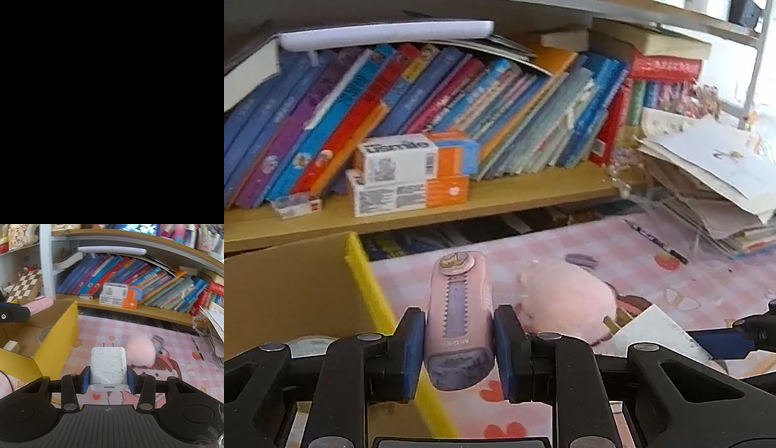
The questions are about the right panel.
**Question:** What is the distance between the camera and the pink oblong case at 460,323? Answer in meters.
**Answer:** ~0.127 meters

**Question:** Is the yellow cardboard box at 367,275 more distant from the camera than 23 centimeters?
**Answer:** yes

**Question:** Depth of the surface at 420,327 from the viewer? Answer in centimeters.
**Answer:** ~12.2 centimeters

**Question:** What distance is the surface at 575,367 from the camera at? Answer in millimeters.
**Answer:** ~88 millimeters

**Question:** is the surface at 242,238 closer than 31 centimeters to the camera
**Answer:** no

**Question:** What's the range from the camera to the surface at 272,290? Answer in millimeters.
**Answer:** ~321 millimeters

